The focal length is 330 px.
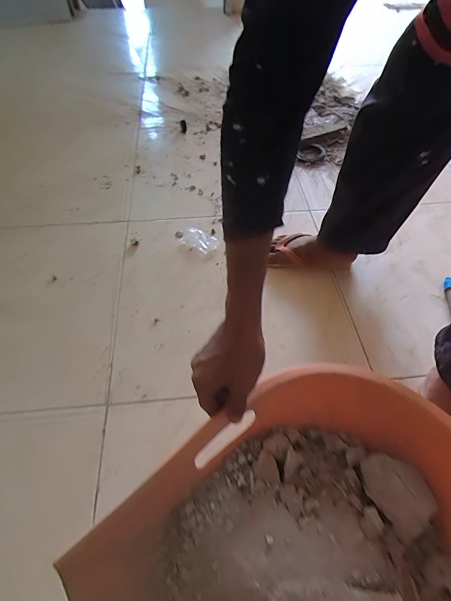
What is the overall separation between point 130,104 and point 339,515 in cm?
139.5

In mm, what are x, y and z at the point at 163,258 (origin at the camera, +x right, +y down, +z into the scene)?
(-148, -100, 786)

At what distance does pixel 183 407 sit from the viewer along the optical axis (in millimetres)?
587

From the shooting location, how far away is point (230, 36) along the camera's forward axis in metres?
2.145

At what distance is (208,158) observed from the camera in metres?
1.058

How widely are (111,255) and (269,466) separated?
1.921 ft

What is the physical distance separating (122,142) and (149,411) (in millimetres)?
905

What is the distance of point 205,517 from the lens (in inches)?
14.43

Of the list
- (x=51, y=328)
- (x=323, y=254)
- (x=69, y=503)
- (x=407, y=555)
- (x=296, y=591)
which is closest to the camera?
(x=296, y=591)

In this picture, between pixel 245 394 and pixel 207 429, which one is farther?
pixel 207 429

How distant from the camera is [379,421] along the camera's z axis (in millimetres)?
423

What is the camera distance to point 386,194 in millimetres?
579

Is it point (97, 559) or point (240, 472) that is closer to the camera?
point (97, 559)

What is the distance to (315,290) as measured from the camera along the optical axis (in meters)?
0.735

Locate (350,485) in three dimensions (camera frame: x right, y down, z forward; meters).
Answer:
(0.150, 0.222, 0.395)

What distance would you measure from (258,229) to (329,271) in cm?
49.3

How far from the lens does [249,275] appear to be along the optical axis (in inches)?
12.55

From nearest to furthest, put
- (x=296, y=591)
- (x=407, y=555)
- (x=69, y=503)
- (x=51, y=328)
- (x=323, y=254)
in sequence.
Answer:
(x=296, y=591) → (x=407, y=555) → (x=69, y=503) → (x=51, y=328) → (x=323, y=254)

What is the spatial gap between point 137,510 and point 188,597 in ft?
0.331

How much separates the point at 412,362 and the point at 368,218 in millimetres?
298

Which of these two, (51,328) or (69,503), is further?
(51,328)

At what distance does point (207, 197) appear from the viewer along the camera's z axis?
0.951m

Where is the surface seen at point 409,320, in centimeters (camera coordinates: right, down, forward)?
(40.1, 4.4, 71.7)
